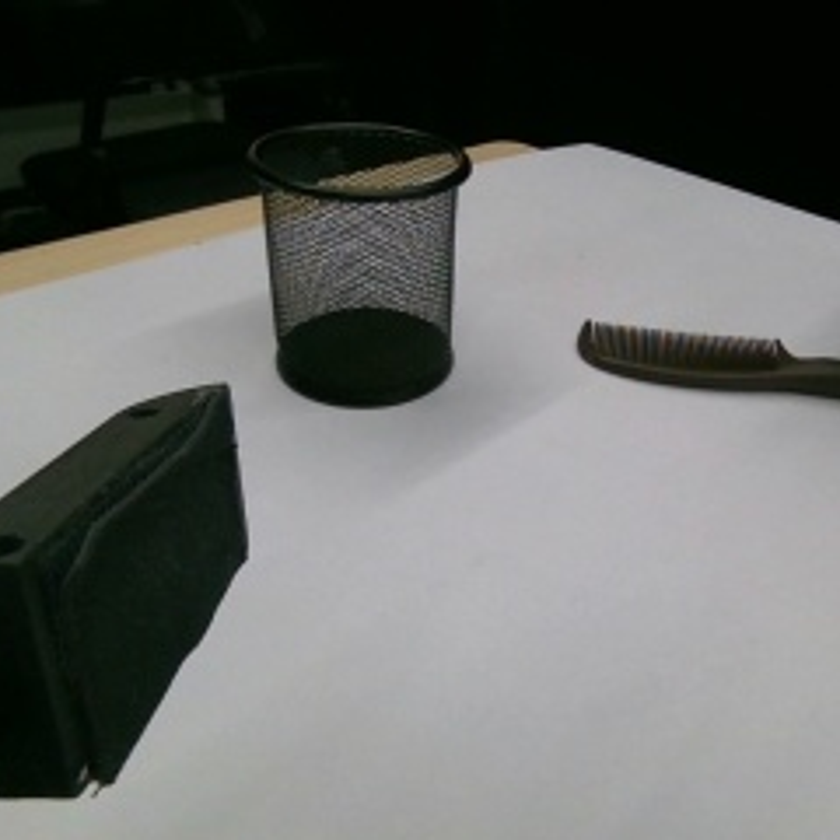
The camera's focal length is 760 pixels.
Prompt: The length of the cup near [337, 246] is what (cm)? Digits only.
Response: 12.7

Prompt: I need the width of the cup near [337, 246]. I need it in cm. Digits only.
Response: 7.4

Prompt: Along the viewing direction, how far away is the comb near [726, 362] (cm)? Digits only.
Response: 38.3

